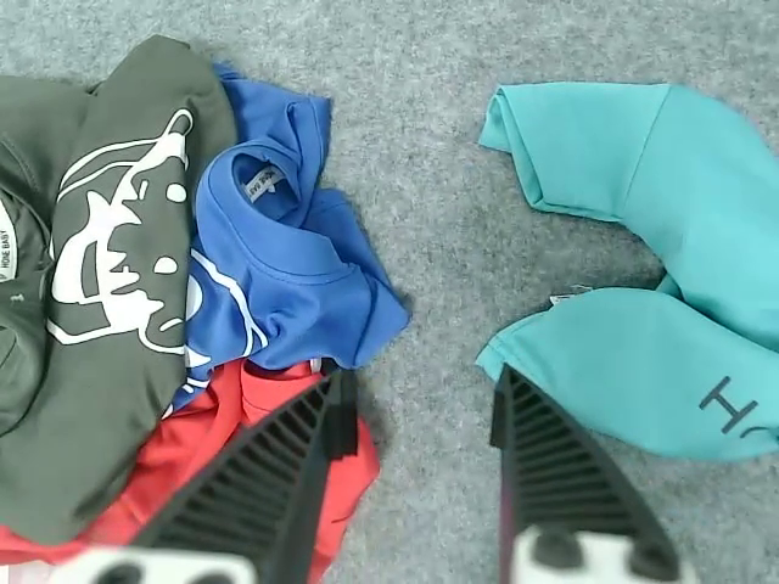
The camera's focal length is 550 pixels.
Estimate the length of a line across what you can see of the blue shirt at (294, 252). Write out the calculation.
Real span ≈ 9.9 cm
Endpoints: (195, 239), (380, 264)
Apparent span = √((380 - 195)² + (264 - 239)²) = 187 px
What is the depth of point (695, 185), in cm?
26.0
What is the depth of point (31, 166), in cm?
30.8
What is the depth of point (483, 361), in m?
0.29
